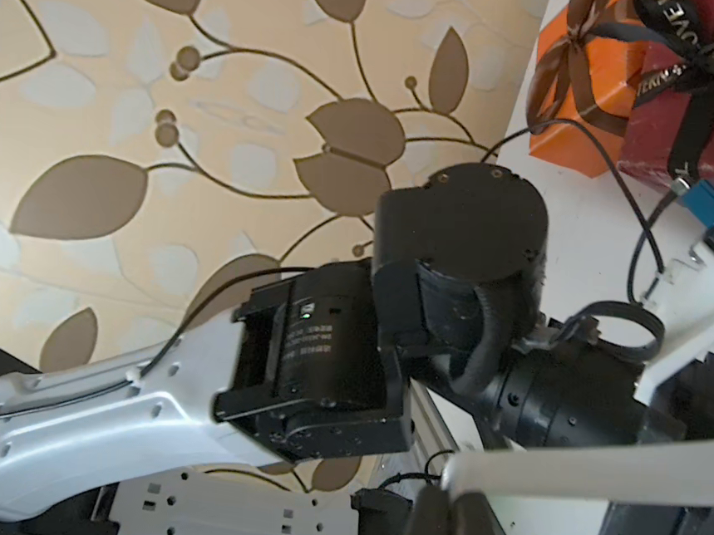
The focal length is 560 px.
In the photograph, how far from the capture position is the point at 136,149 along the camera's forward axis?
756 millimetres

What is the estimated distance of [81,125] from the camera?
737 mm

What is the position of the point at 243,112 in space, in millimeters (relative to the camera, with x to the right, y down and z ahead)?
(-146, -198, 762)

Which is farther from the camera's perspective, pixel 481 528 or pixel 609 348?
pixel 609 348

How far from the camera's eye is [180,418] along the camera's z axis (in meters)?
0.30

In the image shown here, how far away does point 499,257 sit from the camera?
0.701 ft

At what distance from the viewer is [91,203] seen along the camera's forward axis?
2.521 ft

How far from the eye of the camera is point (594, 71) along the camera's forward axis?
416 mm

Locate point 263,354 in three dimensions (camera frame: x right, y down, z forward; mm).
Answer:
(-45, 40, 307)

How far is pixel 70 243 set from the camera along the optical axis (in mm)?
780

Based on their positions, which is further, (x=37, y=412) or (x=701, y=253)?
(x=37, y=412)

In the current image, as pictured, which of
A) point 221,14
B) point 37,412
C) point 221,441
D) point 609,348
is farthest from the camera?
point 221,14

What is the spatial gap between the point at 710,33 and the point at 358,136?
542mm

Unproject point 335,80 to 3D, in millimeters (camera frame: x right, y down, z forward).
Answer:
(-26, -245, 768)

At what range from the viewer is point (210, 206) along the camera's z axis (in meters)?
0.79

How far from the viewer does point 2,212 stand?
0.76 metres

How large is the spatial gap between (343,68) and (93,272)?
0.41 m

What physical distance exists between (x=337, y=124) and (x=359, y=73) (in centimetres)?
7.4

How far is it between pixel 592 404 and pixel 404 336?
85 millimetres

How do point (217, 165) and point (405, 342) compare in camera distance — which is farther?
point (217, 165)

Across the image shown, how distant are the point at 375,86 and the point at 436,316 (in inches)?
23.77

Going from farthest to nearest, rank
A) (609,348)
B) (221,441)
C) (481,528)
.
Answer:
(221,441) > (609,348) > (481,528)

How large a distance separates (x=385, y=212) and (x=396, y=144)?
595 mm
